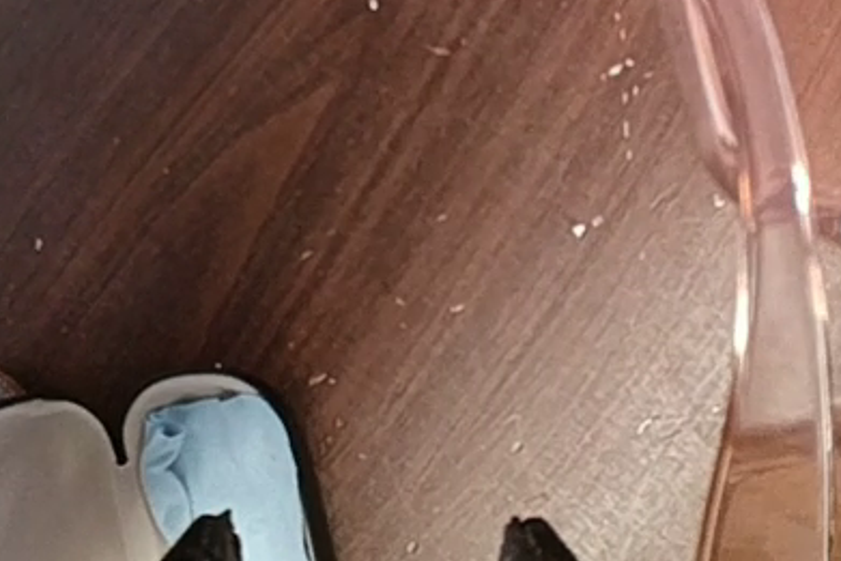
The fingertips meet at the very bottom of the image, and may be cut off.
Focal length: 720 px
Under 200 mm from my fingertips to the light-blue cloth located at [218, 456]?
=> yep
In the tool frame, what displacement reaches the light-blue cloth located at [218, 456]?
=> left: 43 mm / down: 64 mm / forward: 79 mm
